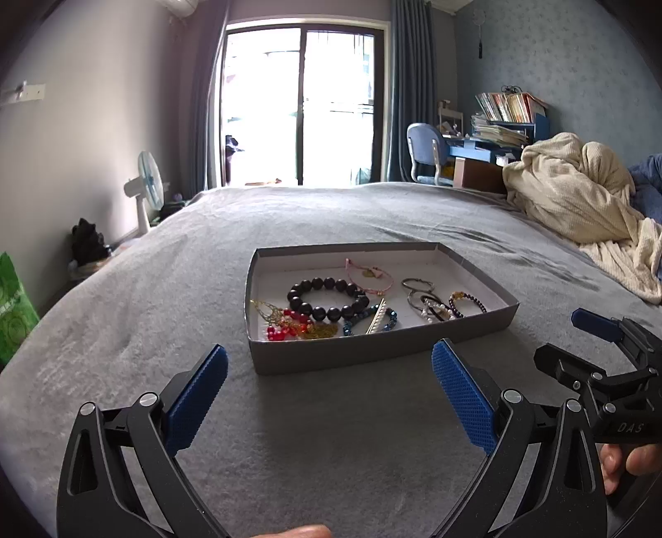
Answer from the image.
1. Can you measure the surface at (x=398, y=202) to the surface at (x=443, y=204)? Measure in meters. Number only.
0.205
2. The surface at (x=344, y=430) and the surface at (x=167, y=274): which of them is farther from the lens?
surface at (x=167, y=274)
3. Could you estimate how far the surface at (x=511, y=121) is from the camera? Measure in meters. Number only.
1.225
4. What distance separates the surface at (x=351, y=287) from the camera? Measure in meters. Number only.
0.303
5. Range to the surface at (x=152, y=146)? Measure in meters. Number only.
1.530
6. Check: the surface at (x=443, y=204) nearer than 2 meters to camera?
yes
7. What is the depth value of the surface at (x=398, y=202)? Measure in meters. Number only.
0.829
